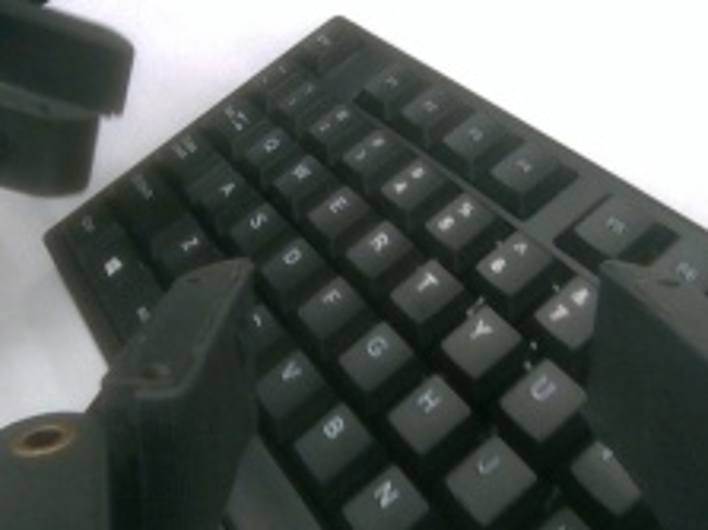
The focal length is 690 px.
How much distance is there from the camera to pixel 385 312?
16.5cm

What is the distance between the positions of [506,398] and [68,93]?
0.154 meters

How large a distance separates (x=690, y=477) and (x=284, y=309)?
11.4 centimetres

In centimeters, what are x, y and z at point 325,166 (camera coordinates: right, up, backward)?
(-0.8, 2.9, -20.1)

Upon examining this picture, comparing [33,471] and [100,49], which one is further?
[100,49]

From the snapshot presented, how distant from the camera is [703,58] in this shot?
20.9 centimetres

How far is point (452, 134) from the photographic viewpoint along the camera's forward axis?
0.612ft

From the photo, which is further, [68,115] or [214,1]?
[214,1]

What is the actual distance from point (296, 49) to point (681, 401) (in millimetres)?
196

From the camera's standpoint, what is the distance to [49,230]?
0.226m

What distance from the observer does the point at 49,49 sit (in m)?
0.199

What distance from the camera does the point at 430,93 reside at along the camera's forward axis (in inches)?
7.85

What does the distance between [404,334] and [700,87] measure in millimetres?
121

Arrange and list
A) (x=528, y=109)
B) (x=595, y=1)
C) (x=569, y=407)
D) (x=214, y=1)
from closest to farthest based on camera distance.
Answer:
(x=569, y=407) → (x=528, y=109) → (x=595, y=1) → (x=214, y=1)

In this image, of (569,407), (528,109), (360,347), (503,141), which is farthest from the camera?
(528,109)

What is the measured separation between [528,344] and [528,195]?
0.040 m

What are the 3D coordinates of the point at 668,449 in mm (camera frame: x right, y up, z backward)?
(36, -21, -79)

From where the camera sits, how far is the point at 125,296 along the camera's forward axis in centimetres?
19.4

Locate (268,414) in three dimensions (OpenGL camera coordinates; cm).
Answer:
(-1.9, -3.4, -15.7)

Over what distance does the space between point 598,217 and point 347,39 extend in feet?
0.374

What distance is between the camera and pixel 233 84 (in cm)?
27.2

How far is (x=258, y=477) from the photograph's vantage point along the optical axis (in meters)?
0.149

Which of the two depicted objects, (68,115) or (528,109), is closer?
(68,115)
